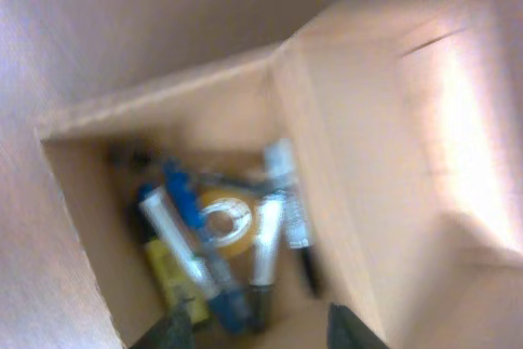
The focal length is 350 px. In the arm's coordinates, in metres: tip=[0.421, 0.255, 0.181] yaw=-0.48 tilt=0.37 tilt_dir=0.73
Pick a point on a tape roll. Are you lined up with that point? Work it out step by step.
Tape roll: pixel (229, 214)
Spot straight below the gripper: (230, 216)
Error right in the picture ≈ -0.001 m
Error up in the picture ≈ 0.002 m
Picture right, in the arm's axes = (cos(yaw), sin(yaw)) = (cos(-0.48), sin(-0.48)) = (0.887, -0.462)
Picture up, in the arm's axes = (-sin(yaw), cos(yaw)) = (0.462, 0.887)
Move = error right · picture right + error up · picture up = -0.001 · (0.887, -0.462) + 0.002 · (0.462, 0.887) = (0.000, 0.002) m
New position = tip + move = (0.421, 0.255) + (0.000, 0.002) = (0.421, 0.257) m
Length of the move = √(0.000² + 0.002²) = 0.002 m
Lined up (within 0.02 m)? 0.002 < 0.02, so yes
